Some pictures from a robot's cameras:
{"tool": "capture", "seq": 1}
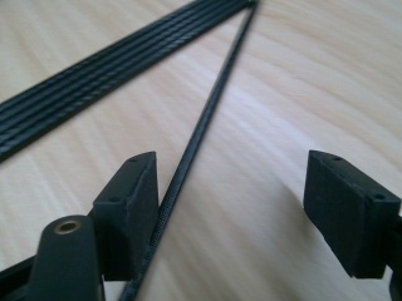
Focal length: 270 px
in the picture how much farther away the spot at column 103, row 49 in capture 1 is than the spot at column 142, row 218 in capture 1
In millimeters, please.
74
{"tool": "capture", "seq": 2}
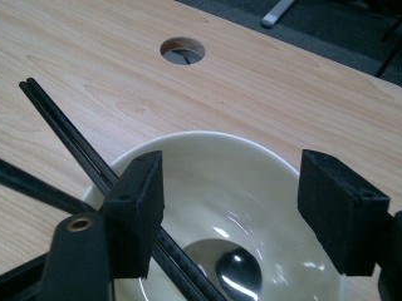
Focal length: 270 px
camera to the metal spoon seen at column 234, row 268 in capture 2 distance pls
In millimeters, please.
157
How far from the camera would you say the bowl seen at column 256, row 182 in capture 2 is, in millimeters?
157
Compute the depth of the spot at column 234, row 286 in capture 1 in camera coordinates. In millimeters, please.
97
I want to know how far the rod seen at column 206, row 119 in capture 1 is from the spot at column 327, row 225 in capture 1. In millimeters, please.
71
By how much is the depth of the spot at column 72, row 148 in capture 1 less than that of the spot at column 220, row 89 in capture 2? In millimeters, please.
147
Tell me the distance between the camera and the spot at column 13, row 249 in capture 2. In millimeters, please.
177
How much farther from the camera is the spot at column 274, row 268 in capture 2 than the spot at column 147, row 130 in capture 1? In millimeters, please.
31
